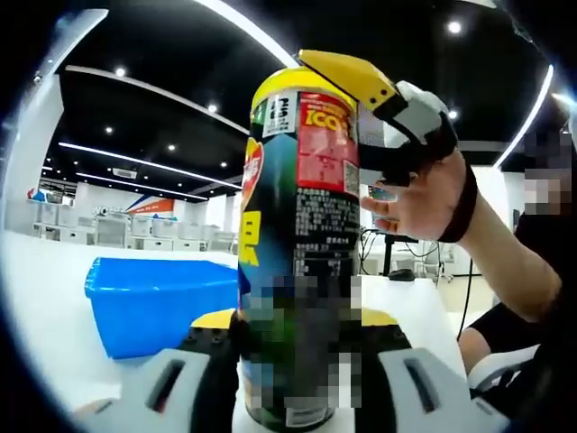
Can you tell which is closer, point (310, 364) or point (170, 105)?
point (310, 364)

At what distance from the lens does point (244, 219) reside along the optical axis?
91mm

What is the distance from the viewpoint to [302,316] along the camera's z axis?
0.236 feet

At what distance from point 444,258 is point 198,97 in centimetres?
543.1

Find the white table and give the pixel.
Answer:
[45, 280]

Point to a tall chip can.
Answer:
(302, 234)

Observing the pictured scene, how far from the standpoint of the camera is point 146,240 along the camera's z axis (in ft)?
5.685

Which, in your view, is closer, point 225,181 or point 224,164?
point 224,164

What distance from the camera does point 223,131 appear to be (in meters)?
3.255

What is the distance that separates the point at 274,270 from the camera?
7.9 centimetres

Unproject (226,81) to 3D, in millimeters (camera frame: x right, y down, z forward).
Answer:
(-954, -1939, 2016)

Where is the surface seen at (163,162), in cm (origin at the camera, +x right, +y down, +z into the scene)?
(-365.2, -158.4, 418.9)

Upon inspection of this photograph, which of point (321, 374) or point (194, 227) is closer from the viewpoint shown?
point (321, 374)

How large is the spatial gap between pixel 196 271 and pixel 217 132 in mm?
3726

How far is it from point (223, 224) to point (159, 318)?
601.2 centimetres

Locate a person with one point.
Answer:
[531,271]

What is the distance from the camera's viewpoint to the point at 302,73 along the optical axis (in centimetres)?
8.7

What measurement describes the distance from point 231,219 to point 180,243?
362.6 centimetres

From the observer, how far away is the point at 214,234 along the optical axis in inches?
101.99

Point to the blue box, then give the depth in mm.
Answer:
[162, 303], 126 mm

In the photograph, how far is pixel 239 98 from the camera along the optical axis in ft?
7.911
